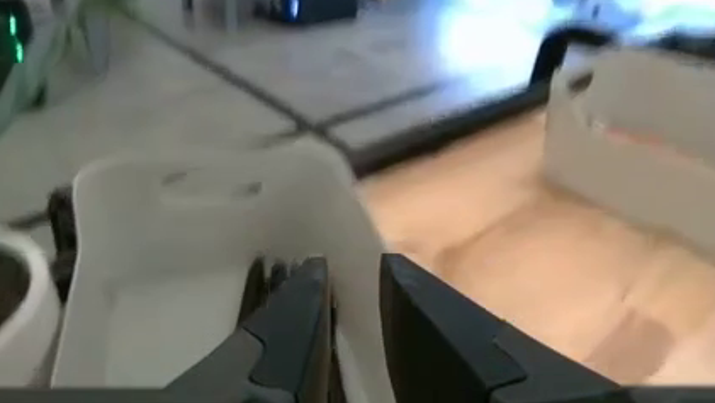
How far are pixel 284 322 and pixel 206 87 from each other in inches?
107.45

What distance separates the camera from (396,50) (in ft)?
10.632

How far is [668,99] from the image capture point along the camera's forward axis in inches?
19.06

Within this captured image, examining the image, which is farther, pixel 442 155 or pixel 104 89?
pixel 104 89

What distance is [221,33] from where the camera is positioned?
3.326m

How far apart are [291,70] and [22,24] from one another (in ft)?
4.231

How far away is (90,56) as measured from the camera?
111.71 inches

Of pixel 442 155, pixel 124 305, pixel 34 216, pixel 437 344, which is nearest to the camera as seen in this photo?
pixel 437 344

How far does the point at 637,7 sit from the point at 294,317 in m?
4.410

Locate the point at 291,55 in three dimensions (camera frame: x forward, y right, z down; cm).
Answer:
(309.2, -38.3, -83.3)

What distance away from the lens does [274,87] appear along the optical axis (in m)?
2.686

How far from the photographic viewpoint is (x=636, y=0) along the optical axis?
398.3 centimetres

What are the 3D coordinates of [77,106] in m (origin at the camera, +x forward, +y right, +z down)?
(2.391, -1.288, -0.437)

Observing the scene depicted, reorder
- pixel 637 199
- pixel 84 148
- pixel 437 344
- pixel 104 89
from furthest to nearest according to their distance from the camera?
pixel 104 89
pixel 84 148
pixel 637 199
pixel 437 344

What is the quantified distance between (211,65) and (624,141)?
2.783m

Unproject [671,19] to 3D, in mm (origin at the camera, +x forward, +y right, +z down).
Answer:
(3567, 1933, -1131)

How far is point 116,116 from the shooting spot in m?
2.335

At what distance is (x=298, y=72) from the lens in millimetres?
2876

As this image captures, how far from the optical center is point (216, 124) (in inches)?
91.18

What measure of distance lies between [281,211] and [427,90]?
2548mm

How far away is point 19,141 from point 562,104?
2.280 meters

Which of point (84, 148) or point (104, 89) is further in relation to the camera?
point (104, 89)

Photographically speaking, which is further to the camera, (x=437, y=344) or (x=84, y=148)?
(x=84, y=148)
